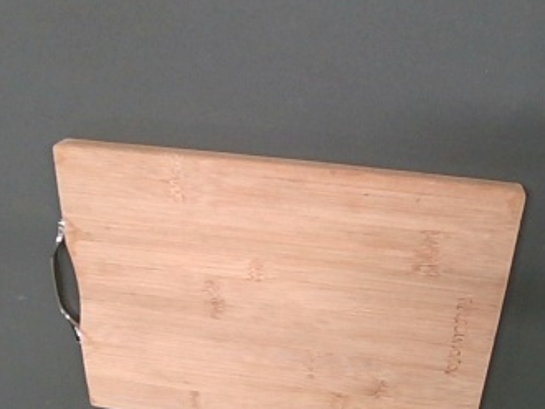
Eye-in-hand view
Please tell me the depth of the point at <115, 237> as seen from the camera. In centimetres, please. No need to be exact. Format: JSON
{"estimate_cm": 49}
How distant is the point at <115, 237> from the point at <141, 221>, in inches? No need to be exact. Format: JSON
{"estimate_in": 1}
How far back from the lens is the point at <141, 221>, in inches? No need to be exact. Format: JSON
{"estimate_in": 19}
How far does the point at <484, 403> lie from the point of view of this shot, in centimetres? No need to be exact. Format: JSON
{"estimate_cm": 49}
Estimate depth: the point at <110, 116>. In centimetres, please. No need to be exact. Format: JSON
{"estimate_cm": 47}
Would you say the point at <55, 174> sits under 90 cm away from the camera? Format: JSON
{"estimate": true}
